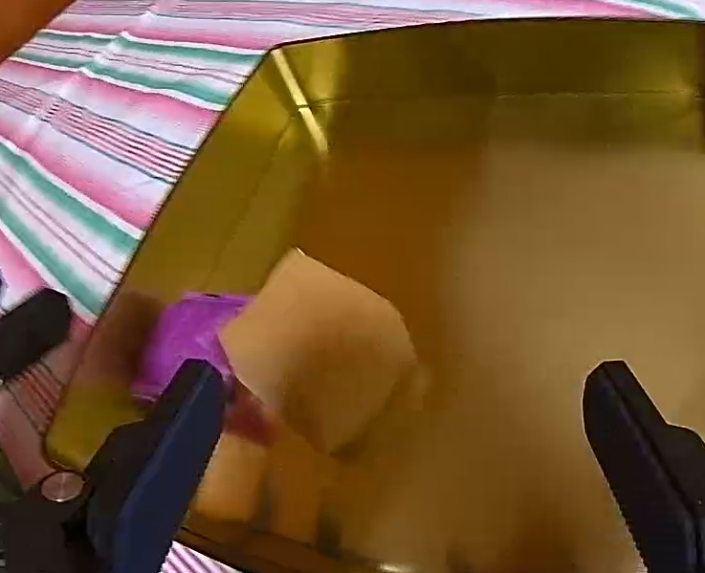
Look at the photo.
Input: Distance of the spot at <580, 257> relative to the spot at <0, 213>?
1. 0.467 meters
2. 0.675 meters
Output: 1
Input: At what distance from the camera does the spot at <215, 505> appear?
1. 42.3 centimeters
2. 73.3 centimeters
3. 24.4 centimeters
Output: 3
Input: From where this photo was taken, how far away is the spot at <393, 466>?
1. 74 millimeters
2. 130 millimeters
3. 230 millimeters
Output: 3
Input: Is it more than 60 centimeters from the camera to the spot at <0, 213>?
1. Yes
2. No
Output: 2
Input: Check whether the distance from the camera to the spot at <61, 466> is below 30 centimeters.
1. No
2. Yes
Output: 2
